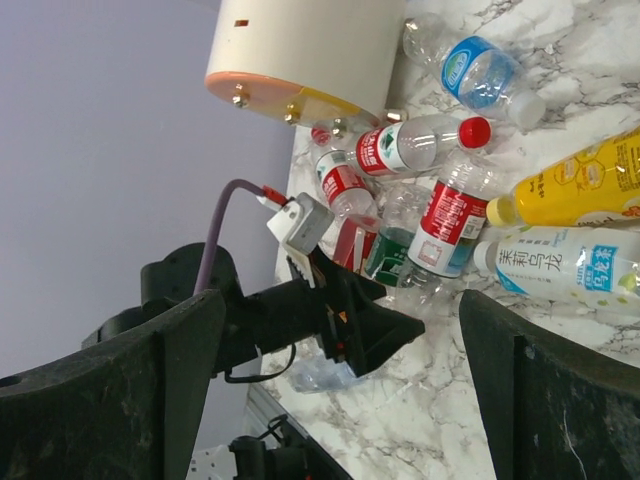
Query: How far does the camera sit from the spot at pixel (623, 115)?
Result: Around 13.5 in.
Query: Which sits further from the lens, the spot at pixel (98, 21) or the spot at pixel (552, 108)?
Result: The spot at pixel (98, 21).
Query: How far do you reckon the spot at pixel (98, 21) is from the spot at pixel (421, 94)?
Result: Around 23.6 in.
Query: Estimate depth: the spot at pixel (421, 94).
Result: Around 22.8 in.
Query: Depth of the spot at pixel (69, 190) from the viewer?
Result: Around 31.5 in.
